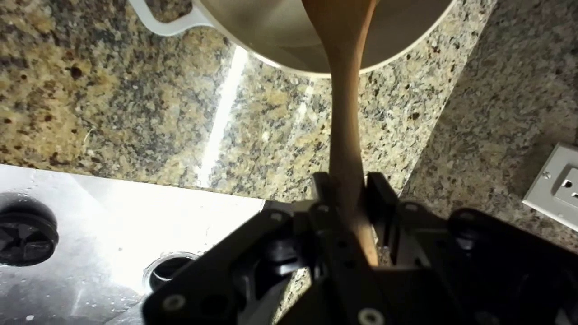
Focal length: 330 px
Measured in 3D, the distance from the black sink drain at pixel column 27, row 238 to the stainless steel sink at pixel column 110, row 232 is 101 mm.
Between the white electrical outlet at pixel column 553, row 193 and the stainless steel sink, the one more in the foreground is the white electrical outlet.
